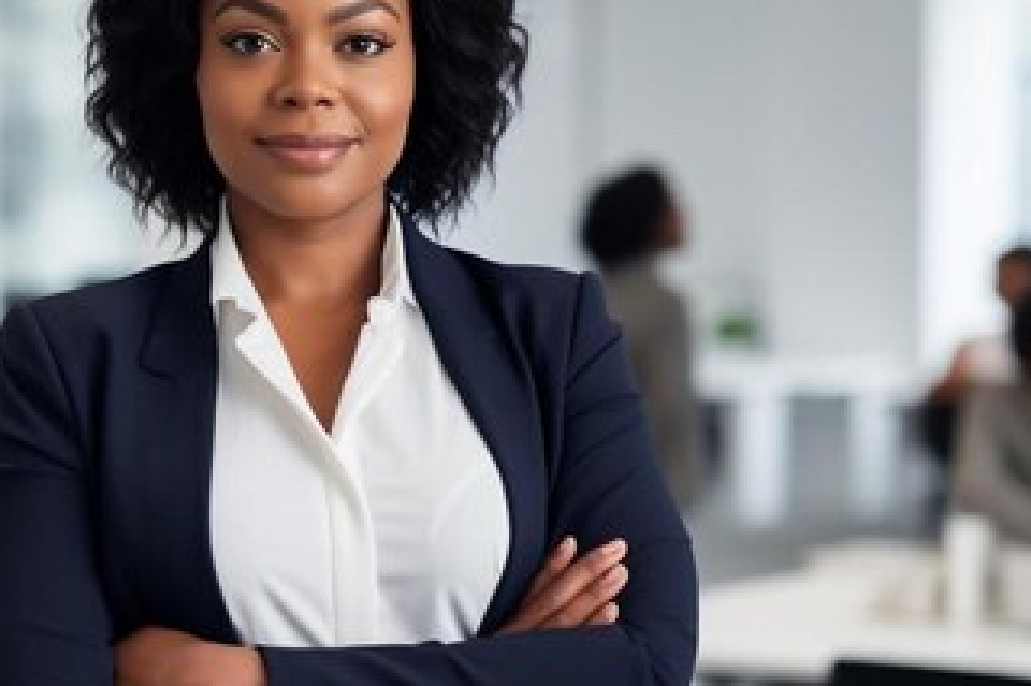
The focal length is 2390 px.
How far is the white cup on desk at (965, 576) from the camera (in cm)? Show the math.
Opposite edges: (968, 514), (968, 626)
Real size ~ 23.1 cm
Size in pixels = 626 - 514 = 112 px
Distance from the camera = focal length * real size / size in pixels = 2390 * 23.1 / 112 = 492.9 cm
